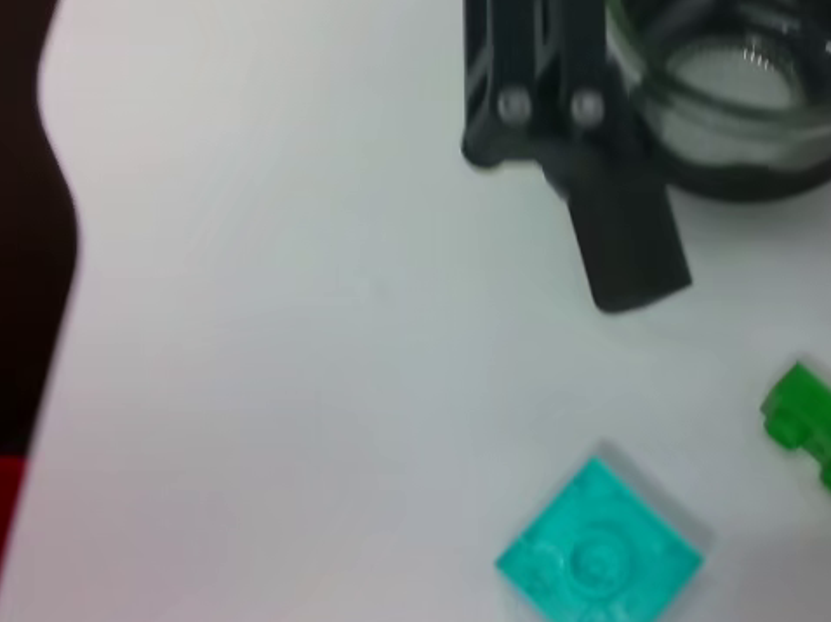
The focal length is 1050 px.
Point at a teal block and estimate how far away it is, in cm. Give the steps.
Location: (600, 565)
Edges: (543, 512), (656, 618)
Size in the image = sqrt((656 - 543)**2 + (618 - 512)**2) = 155 px
Physical size ~ 3.1 cm
Depth = focal length * physical size / size in the image = 1050 * 3.1 / 155 = 21.0 cm
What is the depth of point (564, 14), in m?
0.152
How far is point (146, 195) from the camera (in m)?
0.269
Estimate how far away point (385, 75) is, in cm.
28.5
